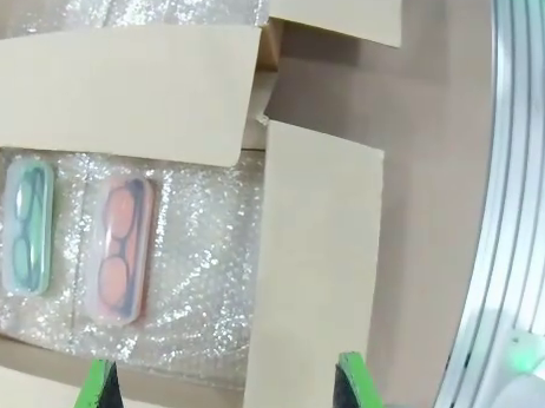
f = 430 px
In this photo, which way must the pink case @ column 123, row 216 travel vertically to reach the box @ column 86, row 90: up or down? Return JSON.
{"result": "up"}

With the gripper camera fixed, should the pink case @ column 123, row 216 be shifted right or left to centre it horizontally? Return JSON.
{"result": "right"}

